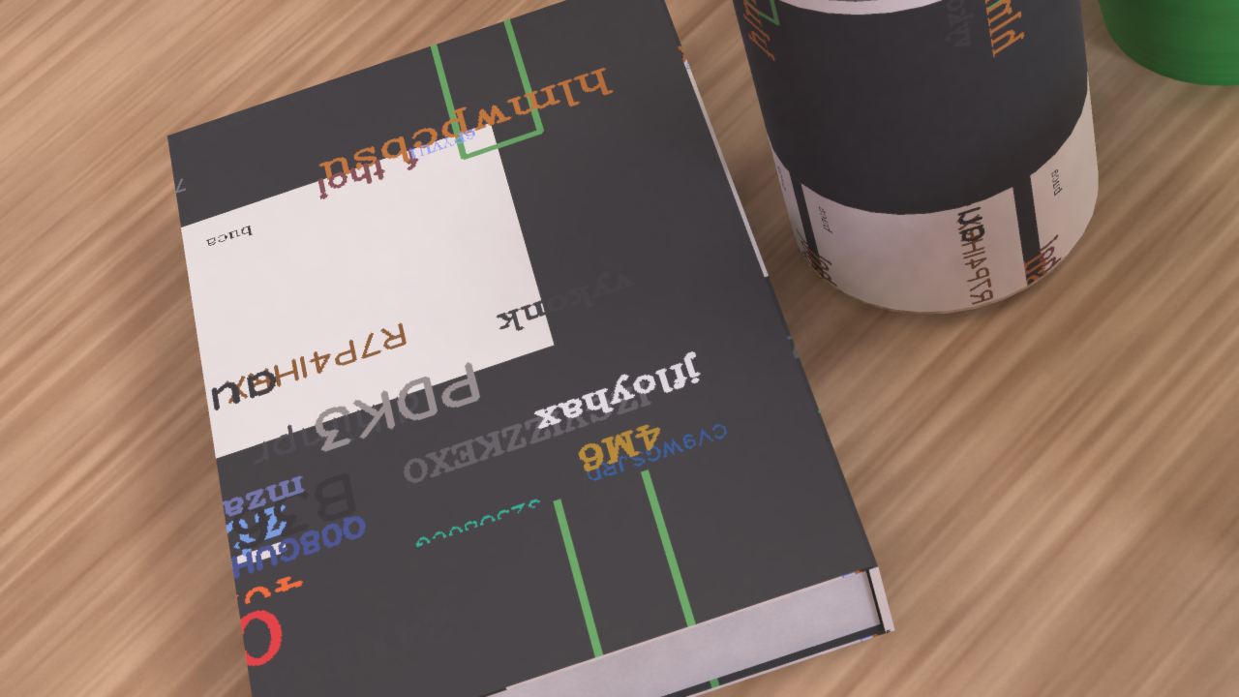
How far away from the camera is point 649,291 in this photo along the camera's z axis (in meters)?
0.54

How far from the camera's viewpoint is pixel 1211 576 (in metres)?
0.49

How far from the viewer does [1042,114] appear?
1.655 feet

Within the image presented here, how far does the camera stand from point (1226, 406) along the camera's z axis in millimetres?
513

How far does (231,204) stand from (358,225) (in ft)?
0.12

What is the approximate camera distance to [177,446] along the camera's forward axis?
57.5 cm

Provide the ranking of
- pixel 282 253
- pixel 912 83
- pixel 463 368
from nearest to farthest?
pixel 912 83 → pixel 463 368 → pixel 282 253

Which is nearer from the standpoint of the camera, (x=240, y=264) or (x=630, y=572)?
(x=630, y=572)

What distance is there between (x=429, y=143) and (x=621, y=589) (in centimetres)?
14.7

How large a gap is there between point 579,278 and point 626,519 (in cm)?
7.0

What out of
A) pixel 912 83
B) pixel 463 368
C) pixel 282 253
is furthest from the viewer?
pixel 282 253

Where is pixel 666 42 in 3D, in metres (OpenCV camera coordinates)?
(0.012, -0.077, 0.586)

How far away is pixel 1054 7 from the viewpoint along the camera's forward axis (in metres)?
0.49

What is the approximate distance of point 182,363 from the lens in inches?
23.32

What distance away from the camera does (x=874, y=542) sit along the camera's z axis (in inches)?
20.17

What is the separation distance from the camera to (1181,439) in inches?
20.10

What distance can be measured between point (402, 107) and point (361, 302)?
6.3 cm

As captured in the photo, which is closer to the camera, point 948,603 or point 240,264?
point 948,603

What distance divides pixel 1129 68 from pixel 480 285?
171 millimetres

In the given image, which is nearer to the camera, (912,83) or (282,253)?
(912,83)

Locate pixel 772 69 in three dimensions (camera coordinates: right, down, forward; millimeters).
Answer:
(33, -60, 500)

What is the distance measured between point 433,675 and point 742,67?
0.664 ft

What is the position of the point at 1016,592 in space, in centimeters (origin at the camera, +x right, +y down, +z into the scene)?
(8.4, 5.2, 49.6)
